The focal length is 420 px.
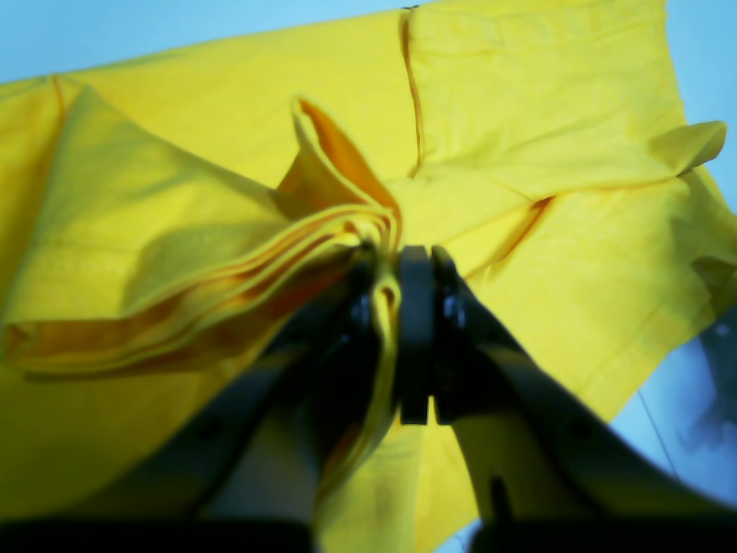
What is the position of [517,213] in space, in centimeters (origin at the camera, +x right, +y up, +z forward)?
(8.1, 3.4, 22.1)

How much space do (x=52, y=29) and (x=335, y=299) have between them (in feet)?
0.57

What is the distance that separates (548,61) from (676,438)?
0.787 feet

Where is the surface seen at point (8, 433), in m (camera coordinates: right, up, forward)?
(-0.115, -0.050, 0.140)

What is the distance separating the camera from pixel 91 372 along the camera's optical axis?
144 millimetres

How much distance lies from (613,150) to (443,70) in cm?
11.6

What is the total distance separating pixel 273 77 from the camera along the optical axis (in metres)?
0.19

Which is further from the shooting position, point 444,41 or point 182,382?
point 444,41

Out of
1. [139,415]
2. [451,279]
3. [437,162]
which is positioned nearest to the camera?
[451,279]

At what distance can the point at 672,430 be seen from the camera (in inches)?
9.30

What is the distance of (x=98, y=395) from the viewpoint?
14.4 centimetres

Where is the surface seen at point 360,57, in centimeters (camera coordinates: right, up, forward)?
(-0.4, 10.7, 20.6)

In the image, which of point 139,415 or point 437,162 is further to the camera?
point 437,162

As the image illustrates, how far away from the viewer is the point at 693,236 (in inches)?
10.07

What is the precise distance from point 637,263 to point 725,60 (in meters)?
0.21

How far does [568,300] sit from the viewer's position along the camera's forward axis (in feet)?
0.71

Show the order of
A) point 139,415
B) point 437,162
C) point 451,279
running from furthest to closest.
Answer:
point 437,162 → point 139,415 → point 451,279

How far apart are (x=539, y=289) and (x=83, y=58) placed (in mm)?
227

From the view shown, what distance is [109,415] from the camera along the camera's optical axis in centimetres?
14.4

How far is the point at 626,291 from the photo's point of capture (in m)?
0.23

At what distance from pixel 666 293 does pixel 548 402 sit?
23.2cm

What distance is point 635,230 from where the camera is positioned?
24.0cm

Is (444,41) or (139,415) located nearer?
(139,415)
